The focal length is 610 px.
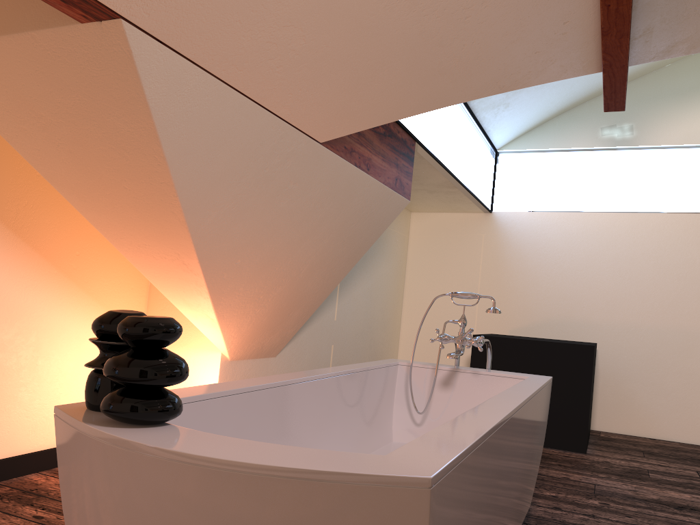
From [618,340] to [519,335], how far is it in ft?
2.73

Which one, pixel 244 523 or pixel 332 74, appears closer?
pixel 244 523

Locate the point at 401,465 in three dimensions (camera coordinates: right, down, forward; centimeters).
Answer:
(8, 29, 99)

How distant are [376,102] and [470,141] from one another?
2873 mm

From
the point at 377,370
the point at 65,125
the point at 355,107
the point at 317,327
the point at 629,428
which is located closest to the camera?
the point at 65,125

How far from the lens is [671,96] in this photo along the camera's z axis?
5289mm

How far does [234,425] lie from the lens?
168cm

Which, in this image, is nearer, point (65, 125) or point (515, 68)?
point (65, 125)

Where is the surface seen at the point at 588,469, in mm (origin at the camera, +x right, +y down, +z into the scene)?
(1513, 1161, 3837)

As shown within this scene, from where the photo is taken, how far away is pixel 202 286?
2.62 metres

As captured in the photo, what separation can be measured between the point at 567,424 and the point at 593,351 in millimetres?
564

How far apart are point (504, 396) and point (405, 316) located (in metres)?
4.08

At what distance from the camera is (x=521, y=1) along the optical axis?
2.05 meters

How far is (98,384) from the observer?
3.98 ft

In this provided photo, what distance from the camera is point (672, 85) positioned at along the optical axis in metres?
5.30

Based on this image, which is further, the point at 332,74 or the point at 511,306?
the point at 511,306

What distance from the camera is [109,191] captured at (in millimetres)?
2157

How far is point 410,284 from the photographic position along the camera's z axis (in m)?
6.04

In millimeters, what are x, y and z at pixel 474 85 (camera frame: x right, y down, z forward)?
(517, -833, 2512)

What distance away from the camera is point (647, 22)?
8.13 feet

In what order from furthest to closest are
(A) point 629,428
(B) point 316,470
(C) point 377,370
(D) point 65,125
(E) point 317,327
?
(A) point 629,428 → (E) point 317,327 → (C) point 377,370 → (D) point 65,125 → (B) point 316,470

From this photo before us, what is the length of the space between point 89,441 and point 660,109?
220 inches

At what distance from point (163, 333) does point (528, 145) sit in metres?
5.23
